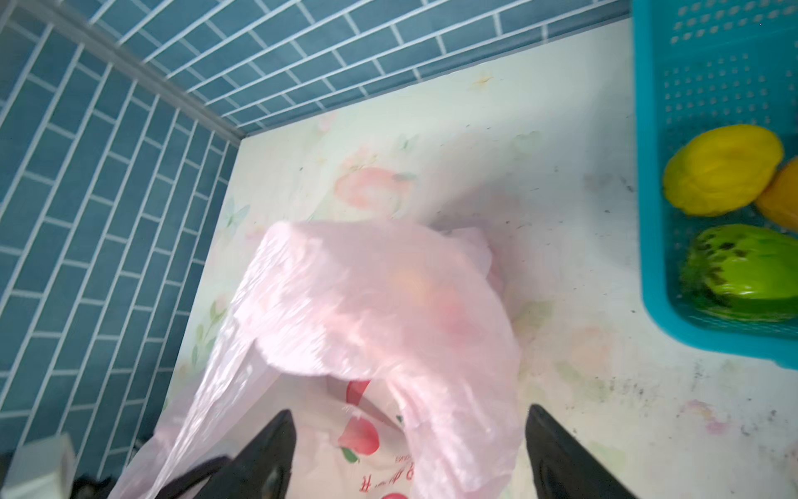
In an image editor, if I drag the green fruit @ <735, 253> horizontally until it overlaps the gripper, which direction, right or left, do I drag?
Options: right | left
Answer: left
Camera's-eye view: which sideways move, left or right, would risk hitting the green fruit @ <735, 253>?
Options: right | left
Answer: right
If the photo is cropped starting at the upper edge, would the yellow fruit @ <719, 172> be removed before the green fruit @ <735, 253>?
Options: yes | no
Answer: yes
